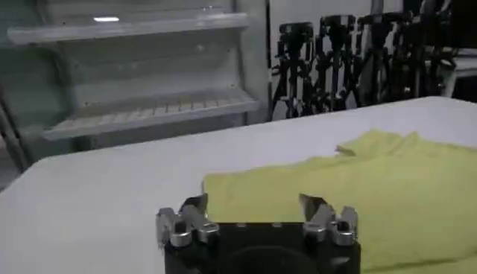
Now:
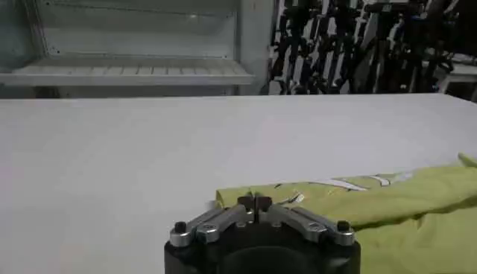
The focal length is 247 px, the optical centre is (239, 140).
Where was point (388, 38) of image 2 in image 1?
[385, 45]
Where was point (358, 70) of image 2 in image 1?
[360, 79]
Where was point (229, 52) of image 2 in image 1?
[235, 81]
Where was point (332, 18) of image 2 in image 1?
[326, 37]
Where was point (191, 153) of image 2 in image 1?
[201, 185]
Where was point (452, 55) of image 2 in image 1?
[457, 50]
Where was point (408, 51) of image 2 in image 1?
[409, 53]
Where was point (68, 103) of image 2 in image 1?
[100, 153]
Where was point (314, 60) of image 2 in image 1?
[315, 77]
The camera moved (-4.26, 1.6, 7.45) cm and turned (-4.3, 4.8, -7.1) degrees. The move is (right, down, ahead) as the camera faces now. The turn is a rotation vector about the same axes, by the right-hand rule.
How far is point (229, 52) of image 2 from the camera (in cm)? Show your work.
In image 1: (235, 81)
Lens distortion: small
With the camera's turn undone = (235, 81) rotated by (4.3, -4.8, 7.1) degrees = (223, 59)
Disparity in y = 59 − 52 = 7 px, too small to triangulate
Depth ≈ 133.5 cm
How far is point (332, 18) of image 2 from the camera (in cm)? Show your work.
In image 1: (326, 37)
Lens distortion: small
With the camera's turn undone = (326, 37) rotated by (4.3, -4.8, 7.1) degrees = (319, 28)
Disparity in x = 319 − 332 = -13 px
Pixels from centre = 319 − 239 = 80 px
Depth = (focal length × move right − pixels from centre × move ahead) ÷ disparity = (247 × (-4.26) − 80 × 7.45) ÷ (-13) = (-1052.22 − 596) ÷ (-13) = -1648.22 ÷ (-13) = 126.8 cm
